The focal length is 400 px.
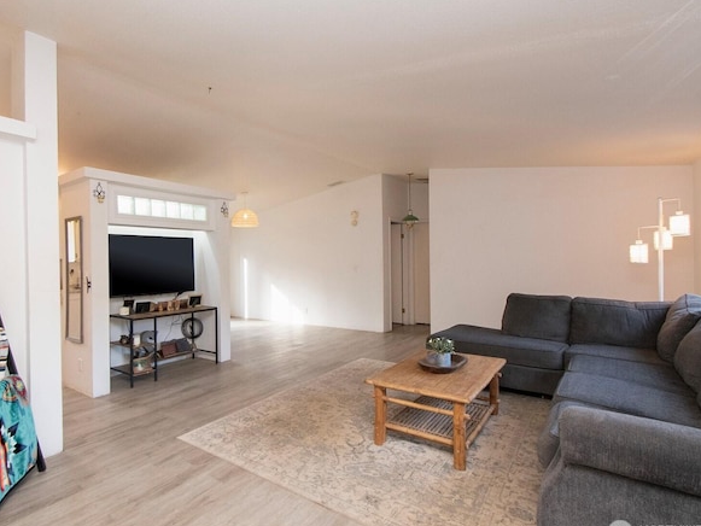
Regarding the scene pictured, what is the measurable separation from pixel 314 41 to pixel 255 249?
7076 millimetres

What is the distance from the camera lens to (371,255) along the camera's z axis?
731 centimetres

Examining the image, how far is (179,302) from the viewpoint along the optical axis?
4.96m

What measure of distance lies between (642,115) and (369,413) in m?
3.36

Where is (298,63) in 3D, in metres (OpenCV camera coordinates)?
(-0.37, -1.43, 2.84)

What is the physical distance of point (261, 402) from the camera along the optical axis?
3.65 metres

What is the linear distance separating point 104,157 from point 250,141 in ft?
6.11

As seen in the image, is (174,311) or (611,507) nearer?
(611,507)

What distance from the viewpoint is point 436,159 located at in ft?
18.5

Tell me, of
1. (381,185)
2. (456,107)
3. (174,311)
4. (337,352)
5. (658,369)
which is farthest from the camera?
(381,185)

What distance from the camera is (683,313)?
318 centimetres

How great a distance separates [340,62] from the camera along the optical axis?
2786 millimetres

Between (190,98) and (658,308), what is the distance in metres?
4.79

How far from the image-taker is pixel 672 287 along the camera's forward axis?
5045 millimetres

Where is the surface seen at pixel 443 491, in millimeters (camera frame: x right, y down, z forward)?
(523, 1290, 2246)

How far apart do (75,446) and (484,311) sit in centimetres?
517

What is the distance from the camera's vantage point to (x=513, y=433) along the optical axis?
296 centimetres

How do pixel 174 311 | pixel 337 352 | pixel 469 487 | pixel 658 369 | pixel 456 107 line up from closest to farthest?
pixel 469 487 < pixel 658 369 < pixel 456 107 < pixel 174 311 < pixel 337 352

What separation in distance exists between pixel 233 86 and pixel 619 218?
5.01 metres

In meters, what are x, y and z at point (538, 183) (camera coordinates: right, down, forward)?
(2.68, -1.13, 5.69)

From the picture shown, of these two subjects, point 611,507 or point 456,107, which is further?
point 456,107

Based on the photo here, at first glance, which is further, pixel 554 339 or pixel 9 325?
pixel 554 339

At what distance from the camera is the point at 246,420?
3223 millimetres
